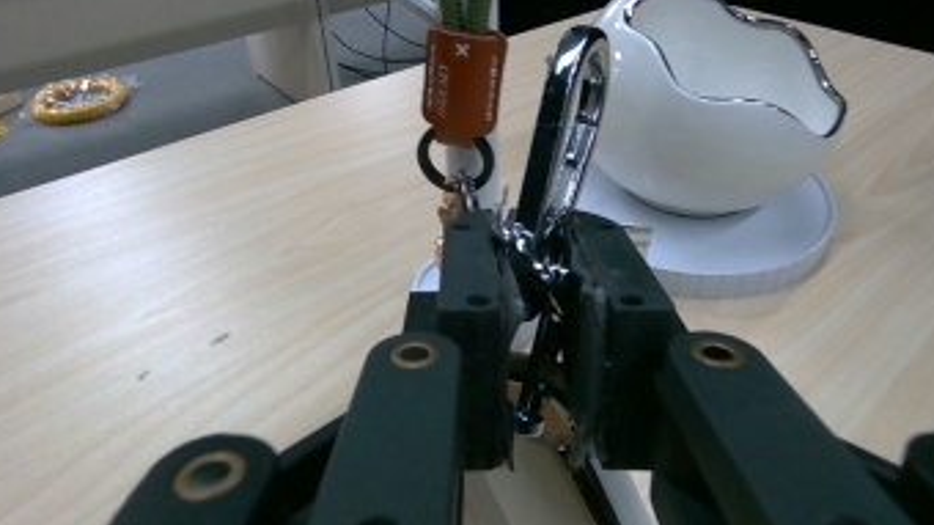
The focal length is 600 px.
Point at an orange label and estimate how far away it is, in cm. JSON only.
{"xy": [460, 89], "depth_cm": 18.4}
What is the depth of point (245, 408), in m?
0.236
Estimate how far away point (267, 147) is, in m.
0.408
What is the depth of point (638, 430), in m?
0.079
